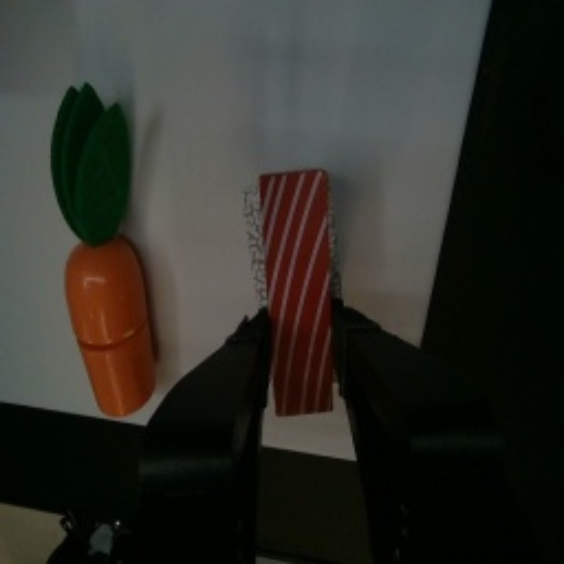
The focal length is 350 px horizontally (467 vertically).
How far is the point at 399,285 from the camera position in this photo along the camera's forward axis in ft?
0.640

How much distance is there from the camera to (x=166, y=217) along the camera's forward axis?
0.661ft

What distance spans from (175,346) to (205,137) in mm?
110

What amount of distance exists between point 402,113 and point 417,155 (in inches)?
0.68

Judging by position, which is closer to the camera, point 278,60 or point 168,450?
point 168,450

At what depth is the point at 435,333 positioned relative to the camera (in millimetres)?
201

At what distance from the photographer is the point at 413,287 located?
0.194 metres

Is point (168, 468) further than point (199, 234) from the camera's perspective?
No

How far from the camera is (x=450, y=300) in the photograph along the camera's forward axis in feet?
0.634

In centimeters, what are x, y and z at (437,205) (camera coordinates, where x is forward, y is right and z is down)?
(17.6, 8.0, -3.0)

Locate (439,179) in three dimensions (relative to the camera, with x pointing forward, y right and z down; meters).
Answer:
(0.172, 0.079, -0.039)

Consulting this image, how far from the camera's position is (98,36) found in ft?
0.558

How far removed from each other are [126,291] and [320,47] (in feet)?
0.449

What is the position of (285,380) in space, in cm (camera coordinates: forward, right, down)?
(13.8, 0.1, 2.9)

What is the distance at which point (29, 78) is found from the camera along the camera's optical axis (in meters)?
0.184

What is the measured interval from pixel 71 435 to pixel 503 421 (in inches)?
12.63

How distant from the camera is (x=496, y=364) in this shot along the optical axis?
0.663 ft

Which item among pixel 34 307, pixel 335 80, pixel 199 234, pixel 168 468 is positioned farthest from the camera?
pixel 34 307

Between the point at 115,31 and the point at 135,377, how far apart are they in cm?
14.1

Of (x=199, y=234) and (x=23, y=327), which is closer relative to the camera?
(x=199, y=234)

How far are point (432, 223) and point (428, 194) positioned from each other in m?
0.012

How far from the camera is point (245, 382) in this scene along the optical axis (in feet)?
0.290

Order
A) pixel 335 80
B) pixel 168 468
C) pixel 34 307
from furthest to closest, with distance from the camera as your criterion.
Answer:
pixel 34 307 → pixel 335 80 → pixel 168 468
